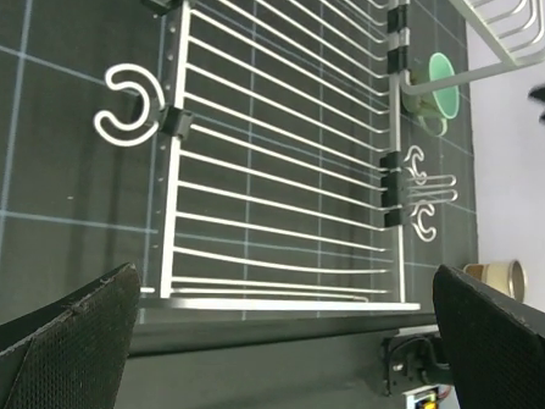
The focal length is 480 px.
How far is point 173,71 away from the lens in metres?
0.340

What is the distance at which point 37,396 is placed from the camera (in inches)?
3.57

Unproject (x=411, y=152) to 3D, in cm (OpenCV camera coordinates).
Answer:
(16.6, -6.2, 56.4)

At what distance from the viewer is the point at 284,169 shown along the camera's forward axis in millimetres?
502

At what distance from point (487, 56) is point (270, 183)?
0.649 meters

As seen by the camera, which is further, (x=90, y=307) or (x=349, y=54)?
(x=349, y=54)

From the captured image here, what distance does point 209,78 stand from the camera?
44.5 centimetres

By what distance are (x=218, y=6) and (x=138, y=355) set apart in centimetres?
32.3

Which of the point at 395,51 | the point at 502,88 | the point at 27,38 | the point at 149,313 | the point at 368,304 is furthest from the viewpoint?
the point at 502,88

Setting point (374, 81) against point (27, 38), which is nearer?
point (27, 38)

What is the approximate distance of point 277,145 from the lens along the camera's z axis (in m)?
0.498

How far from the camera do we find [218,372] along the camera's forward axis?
16.15 inches

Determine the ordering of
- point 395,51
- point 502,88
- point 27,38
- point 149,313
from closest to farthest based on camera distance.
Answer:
point 27,38 → point 149,313 → point 395,51 → point 502,88

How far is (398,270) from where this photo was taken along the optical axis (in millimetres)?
513

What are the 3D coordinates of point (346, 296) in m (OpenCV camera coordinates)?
(0.087, 0.106, 0.550)

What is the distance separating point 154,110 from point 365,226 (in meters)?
0.352

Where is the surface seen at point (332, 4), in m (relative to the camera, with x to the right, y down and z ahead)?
(0.075, -0.249, 0.598)

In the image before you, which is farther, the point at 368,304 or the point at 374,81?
the point at 374,81

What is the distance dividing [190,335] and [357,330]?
0.239m

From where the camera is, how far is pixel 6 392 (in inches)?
3.20

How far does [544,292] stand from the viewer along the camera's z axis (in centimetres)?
79.9

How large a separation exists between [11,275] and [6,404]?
0.259m

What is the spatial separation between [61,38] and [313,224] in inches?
11.73
